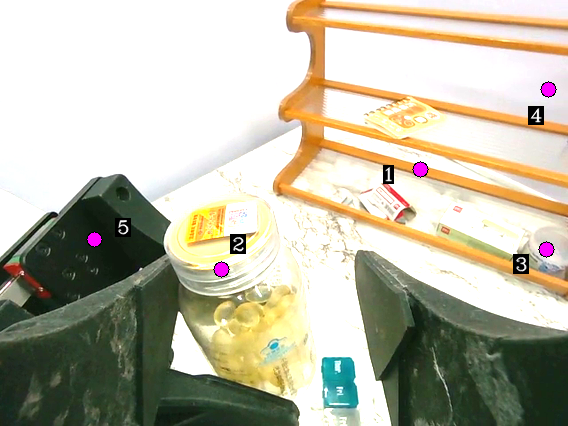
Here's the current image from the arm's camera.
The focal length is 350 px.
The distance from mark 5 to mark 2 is 9cm.
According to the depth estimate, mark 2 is 11cm from the camera.
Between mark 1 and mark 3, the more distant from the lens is mark 1.
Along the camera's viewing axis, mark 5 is 16cm out.
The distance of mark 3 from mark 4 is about 25cm.
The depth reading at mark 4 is 52cm.
